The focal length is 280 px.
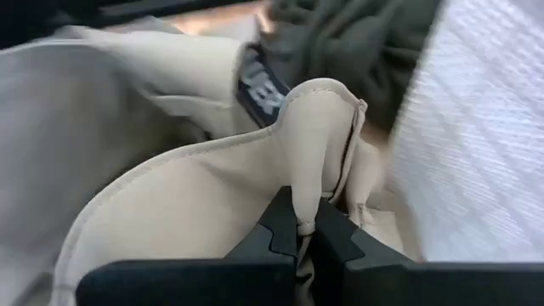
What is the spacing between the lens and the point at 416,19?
9.82 inches

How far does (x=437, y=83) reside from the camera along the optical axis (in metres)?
0.157

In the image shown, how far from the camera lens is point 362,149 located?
0.113 metres

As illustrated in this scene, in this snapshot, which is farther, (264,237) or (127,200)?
(127,200)

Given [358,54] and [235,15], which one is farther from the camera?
[235,15]

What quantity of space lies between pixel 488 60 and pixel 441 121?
1.87 inches

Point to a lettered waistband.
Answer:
(258, 85)

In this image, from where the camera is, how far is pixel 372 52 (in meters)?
0.265

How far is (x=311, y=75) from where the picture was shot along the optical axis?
1.033ft

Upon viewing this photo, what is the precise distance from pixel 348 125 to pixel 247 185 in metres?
0.045

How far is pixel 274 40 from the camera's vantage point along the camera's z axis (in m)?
0.340

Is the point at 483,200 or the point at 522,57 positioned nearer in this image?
the point at 522,57

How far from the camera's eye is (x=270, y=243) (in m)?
0.065

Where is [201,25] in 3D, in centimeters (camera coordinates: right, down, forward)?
(-11.4, -20.1, 42.9)

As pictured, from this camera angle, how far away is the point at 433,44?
0.493 feet

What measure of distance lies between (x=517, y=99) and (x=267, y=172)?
10.9cm

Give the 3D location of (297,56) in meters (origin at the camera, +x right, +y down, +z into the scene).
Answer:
(0.028, -0.114, 0.321)

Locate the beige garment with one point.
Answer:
(319, 184)

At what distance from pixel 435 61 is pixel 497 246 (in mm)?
106
